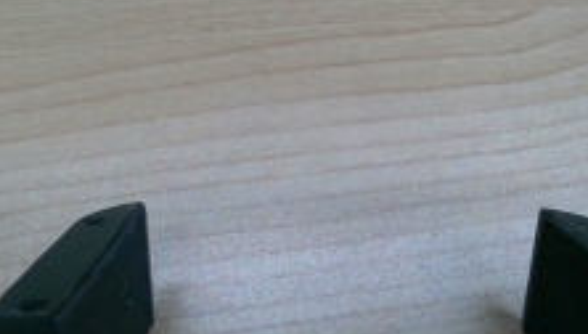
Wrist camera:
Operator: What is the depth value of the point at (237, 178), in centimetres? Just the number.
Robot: 12.4
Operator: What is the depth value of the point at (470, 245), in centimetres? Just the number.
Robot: 11.7
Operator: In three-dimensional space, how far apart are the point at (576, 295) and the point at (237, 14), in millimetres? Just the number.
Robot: 106
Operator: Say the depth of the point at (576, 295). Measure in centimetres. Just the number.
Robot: 8.0
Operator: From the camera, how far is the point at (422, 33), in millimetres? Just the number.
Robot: 149
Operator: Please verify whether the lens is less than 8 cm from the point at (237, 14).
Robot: No.
